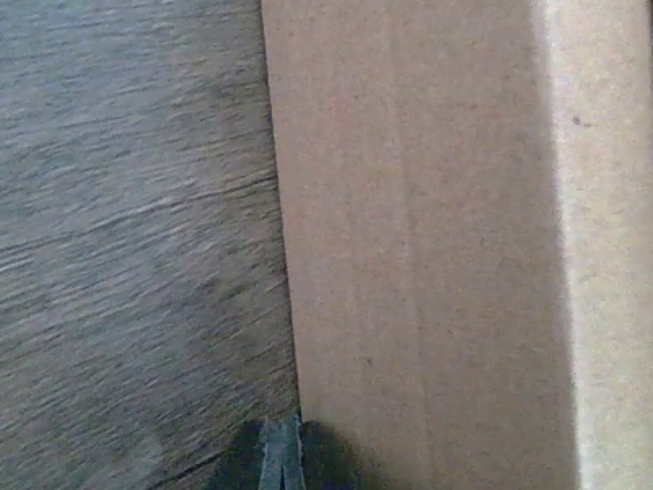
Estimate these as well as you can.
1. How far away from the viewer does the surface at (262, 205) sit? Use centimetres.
Looks like 9.9 cm.
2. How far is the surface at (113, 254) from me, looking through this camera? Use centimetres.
Maybe 8.6 cm.
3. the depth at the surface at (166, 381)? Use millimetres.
About 91 mm.
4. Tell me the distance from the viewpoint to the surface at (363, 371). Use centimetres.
About 8.6 cm from the camera.
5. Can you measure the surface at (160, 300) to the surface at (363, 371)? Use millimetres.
That's roughly 31 mm.
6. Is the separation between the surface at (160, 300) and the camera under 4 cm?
no
